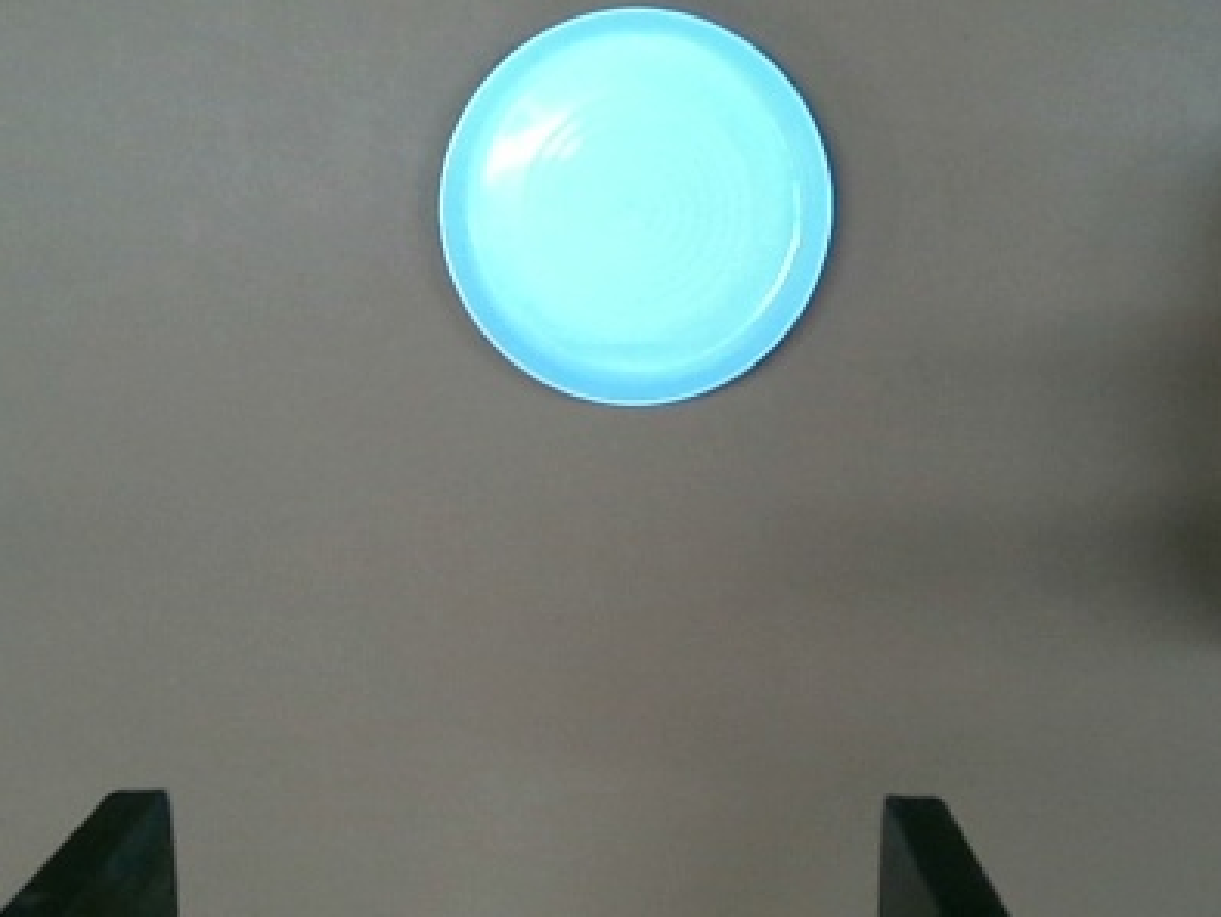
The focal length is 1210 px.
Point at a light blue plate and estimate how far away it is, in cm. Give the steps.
Location: (636, 181)
Endpoints: (636, 10), (636, 404)
Apparent size = 404 - 10 = 394 px
True size ≈ 18.5 cm
Depth = focal length * true size / apparent size = 1210 * 18.5 / 394 = 56.8 cm
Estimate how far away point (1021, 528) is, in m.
0.594
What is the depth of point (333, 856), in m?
0.652
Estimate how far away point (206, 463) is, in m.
0.623
